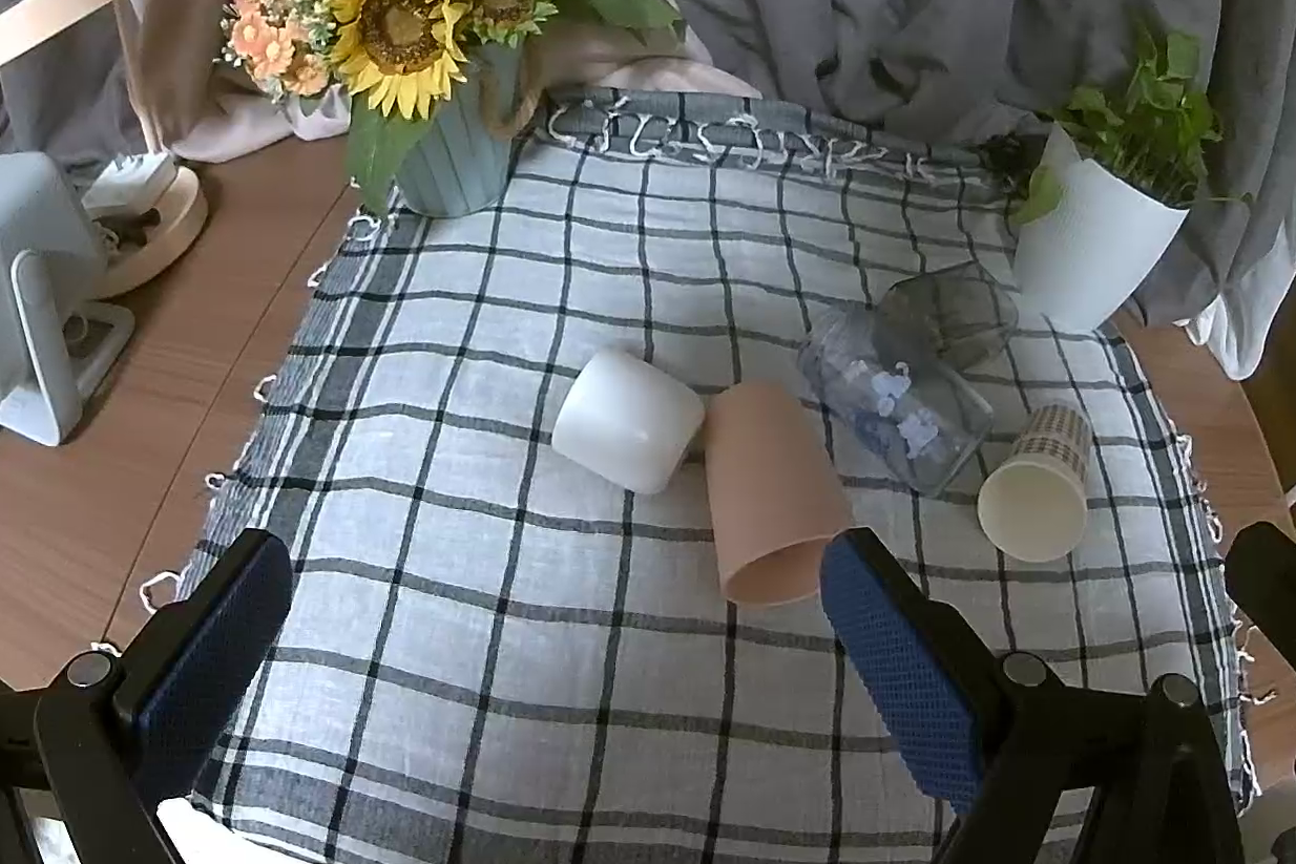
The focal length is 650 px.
Would nudging the camera rightward bring the white plant pot near <1079, 260> closer to the middle of the view?
=> yes
If the gripper is at the image centre, which way, right or left, must it move in the image to reach the white plant pot near <1079, 260>?
=> right
If the white cup near <629, 422> were picked up and set down right beside the sunflower vase near <455, 170>, would it have moved mostly away from the camera or toward the camera?
=> away from the camera
